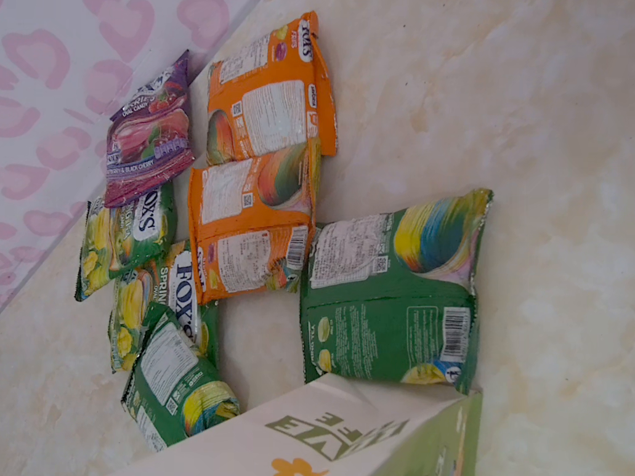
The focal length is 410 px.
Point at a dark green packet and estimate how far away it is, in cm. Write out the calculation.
Location: (387, 291)
Edges: (386, 380), (398, 211)
Span in pixels = √((398 - 386)² + (380 - 211)²) = 169 px
Actual span ≈ 11.5 cm
Distance = focal length × actual span / span in pixels = 410 × 11.5 / 169 = 27.9 cm
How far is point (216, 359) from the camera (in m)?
0.414
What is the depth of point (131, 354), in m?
0.467
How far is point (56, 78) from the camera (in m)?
0.473
